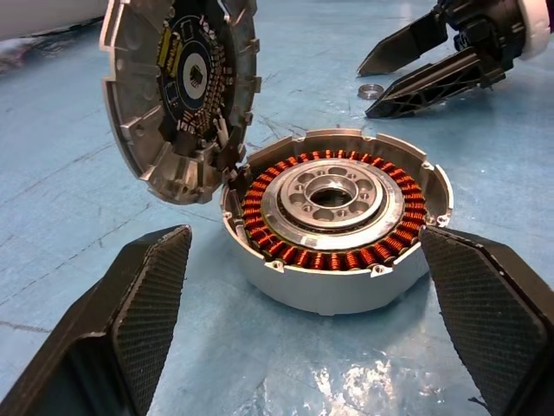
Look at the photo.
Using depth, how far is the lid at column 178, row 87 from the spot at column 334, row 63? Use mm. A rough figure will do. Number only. 247
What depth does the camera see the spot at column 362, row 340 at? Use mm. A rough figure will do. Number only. 128
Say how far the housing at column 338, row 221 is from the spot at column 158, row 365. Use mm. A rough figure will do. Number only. 82
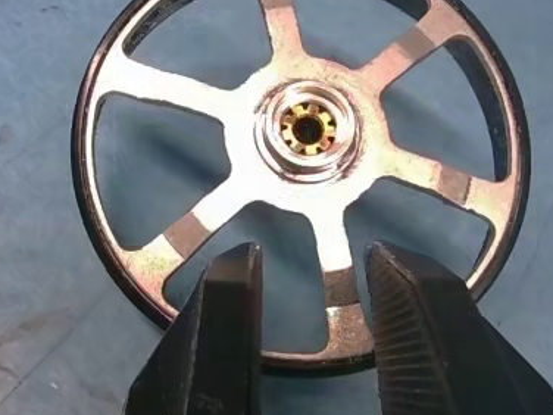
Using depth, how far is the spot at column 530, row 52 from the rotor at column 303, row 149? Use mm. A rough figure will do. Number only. 104
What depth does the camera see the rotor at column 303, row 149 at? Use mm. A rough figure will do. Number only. 103
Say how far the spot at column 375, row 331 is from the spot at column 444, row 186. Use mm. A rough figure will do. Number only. 30
